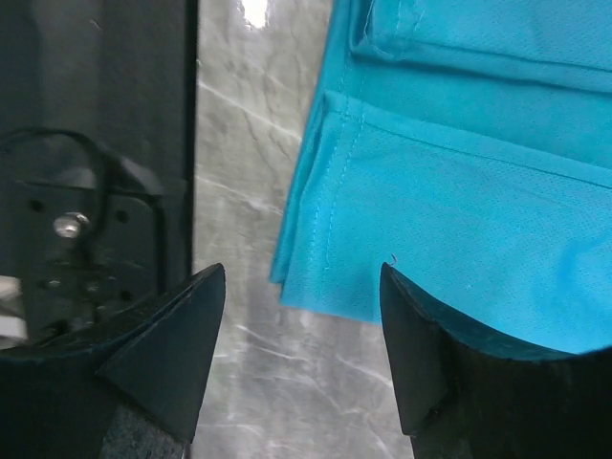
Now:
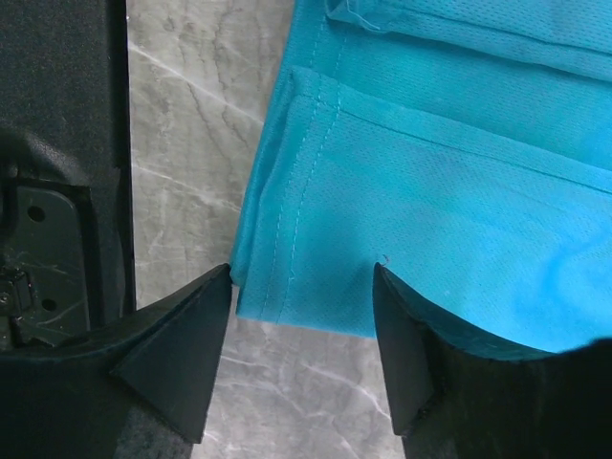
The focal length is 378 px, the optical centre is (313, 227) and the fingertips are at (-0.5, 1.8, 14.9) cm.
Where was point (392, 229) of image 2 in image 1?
[414, 227]
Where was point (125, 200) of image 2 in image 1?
[190, 206]
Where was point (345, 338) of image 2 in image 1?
[377, 332]
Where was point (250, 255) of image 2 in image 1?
[291, 249]
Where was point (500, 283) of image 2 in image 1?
[518, 277]
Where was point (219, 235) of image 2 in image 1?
[265, 236]
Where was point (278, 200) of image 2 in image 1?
[315, 200]
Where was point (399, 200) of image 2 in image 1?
[418, 200]
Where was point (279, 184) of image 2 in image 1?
[316, 186]
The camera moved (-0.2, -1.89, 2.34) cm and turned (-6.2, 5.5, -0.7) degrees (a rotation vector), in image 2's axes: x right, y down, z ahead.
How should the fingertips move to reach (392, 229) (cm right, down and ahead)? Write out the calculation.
In image 1: (414, 227)
Lens distortion: small
Corrected for the turn = (414, 227) rotated by (6.2, -5.5, 0.7) degrees = (377, 187)
Parallax in y = 187 − 229 = -42 px
Pixels from centre = 187 − 227 = -40 px
Depth = (focal length × move down − pixels from centre × move ahead) ÷ parallax = (378 × (-1.89) − (-40) × 2.34) ÷ (-42) = (-714.42 − (-93.6)) ÷ (-42) = -620.82 ÷ (-42) = 14.8 cm
Right of the camera = (x − centre x) × depth ÷ focal length = (392 − 313) × 14.8 ÷ 378 = 3.1 cm
Down from the camera = (y − centre y) × depth ÷ focal length = (229 − 227) × 14.8 ÷ 378 = 0.1 cm
From the fingertips = (right, down, depth) − fingertips = (3.1, 0.1, 14.8) − (-0.5, 1.8, 14.9) = (3.6, -1.7, -0.1) cm
Between the fingers? maybe
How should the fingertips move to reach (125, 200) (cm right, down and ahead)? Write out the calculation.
In image 1: (190, 206)
Lens distortion: small
Corrected for the turn = (190, 206) rotated by (6.2, -5.5, 0.7) degrees = (147, 161)
Parallax in y = 161 − 200 = -39 px
Pixels from centre = 161 − 227 = -66 px
Depth = (focal length × move down − pixels from centre × move ahead) ÷ parallax = (378 × (-1.89) − (-66) × 2.34) ÷ (-39) = (-714.42 − (-154.44)) ÷ (-39) = -559.98 ÷ (-39) = 14.4 cm
Right of the camera = (x − centre x) × depth ÷ focal length = (125 − 313) × 14.4 ÷ 378 = -7.2 cm
Down from the camera = (y − centre y) × depth ÷ focal length = (200 − 227) × 14.4 ÷ 378 = -1.0 cm
From the fingertips = (right, down, depth) − fingertips = (-7.2, -1.0, 14.4) − (-0.5, 1.8, 14.9) = (-6.7, -2.8, -0.5) cm
Between the fingers? no
